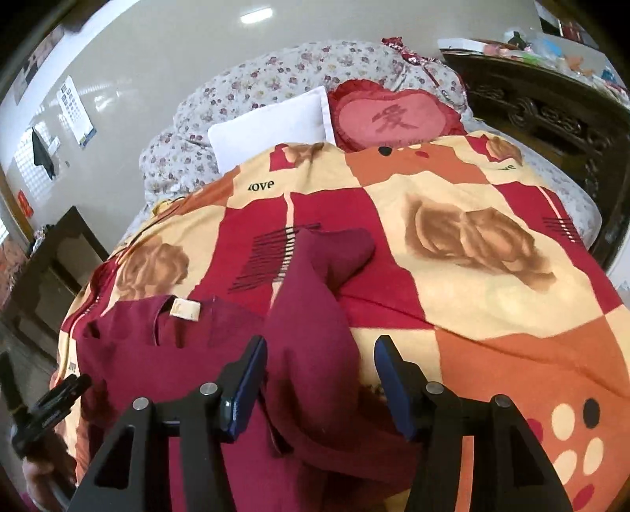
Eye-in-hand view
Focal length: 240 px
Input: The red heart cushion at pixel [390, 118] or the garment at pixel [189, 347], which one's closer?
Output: the garment
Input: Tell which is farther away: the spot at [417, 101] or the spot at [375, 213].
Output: the spot at [417, 101]
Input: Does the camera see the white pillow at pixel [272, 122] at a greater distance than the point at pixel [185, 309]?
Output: yep
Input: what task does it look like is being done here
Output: Probably folding or arranging a maroon garment on the bed.
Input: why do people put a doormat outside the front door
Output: To wipe dirt off shoes
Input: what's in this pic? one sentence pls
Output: Two black gripper fingers are over a maroon garment lying on a bed with a red, orange and cream patterned blanket, with pillows and a red cushion behind it.
